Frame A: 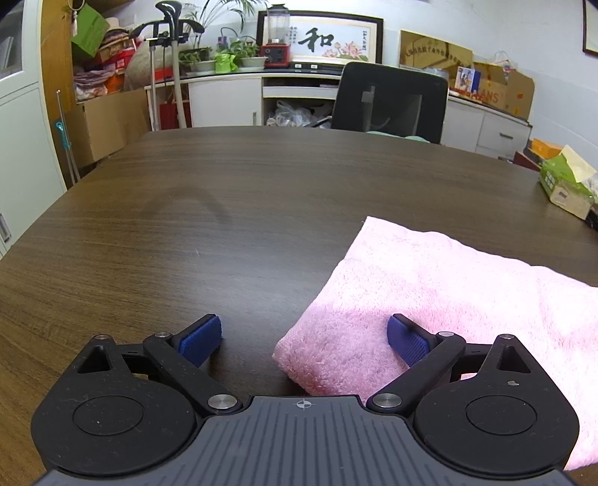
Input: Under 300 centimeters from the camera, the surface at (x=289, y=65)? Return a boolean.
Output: true
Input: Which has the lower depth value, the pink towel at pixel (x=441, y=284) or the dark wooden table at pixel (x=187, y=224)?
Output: Closer: the pink towel
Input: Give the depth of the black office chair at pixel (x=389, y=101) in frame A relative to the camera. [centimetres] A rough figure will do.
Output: Close to 94 centimeters.
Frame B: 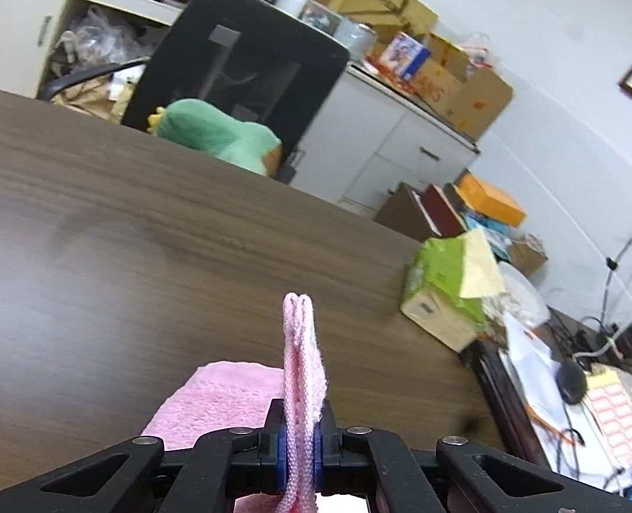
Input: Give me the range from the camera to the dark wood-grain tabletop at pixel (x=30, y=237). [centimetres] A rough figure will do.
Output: The depth is 28 centimeters.
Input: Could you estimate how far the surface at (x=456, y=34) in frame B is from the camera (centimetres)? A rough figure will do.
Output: It's 193 centimeters away.
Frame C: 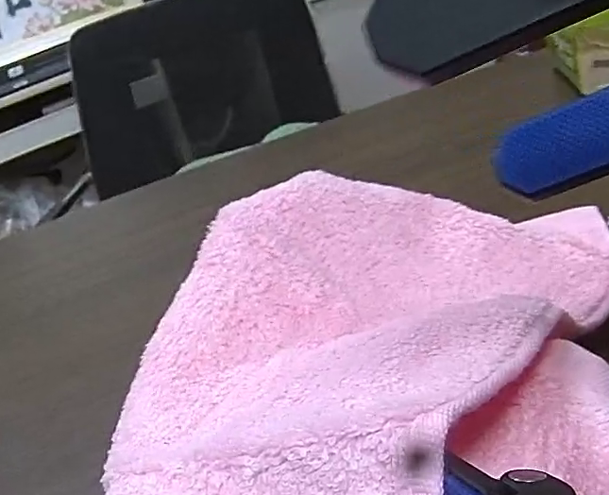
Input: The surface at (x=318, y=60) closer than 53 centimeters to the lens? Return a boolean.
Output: false
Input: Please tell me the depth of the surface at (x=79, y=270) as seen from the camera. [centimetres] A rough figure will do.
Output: Roughly 44 centimeters.
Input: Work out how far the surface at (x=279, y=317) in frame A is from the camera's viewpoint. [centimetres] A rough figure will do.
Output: Approximately 17 centimeters.
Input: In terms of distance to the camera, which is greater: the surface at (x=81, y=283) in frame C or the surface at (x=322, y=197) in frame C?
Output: My answer is the surface at (x=81, y=283) in frame C.
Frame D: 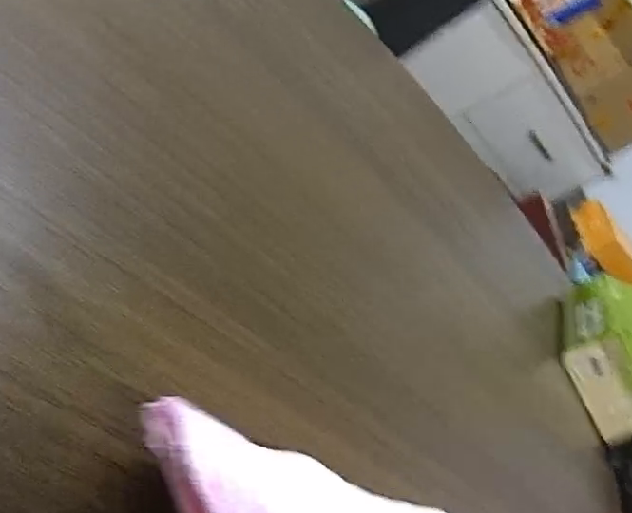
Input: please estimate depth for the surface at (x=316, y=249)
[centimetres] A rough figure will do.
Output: Estimated at 27 centimeters.
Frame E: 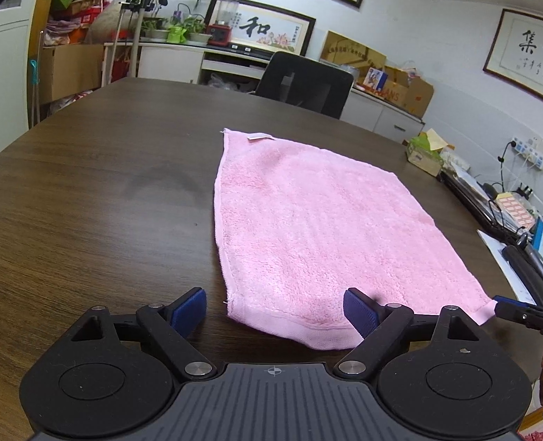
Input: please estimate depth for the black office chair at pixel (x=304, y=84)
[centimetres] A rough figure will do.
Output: About 116 centimeters from the camera.
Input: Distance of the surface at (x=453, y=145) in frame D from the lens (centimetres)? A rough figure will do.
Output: The camera is 55 centimeters from the surface at (x=453, y=145) in frame D.
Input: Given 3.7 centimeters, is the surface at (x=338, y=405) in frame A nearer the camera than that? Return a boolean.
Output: false
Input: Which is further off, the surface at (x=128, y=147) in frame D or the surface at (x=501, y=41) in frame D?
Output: I think the surface at (x=501, y=41) in frame D.
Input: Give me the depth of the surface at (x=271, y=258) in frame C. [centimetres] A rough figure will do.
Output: Approximately 23 centimeters.
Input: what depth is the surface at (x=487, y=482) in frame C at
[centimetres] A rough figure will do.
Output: Roughly 11 centimeters from the viewpoint.
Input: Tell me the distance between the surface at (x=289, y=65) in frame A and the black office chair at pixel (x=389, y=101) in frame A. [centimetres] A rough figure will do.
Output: 85 centimeters or so.
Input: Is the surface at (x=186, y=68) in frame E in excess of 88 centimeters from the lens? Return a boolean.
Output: true
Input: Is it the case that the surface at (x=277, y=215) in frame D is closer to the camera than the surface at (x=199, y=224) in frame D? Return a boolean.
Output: false
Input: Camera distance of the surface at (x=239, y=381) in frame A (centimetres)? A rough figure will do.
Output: 13 centimeters or so.
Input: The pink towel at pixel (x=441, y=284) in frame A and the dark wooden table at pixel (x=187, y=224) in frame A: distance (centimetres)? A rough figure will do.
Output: 21 centimeters
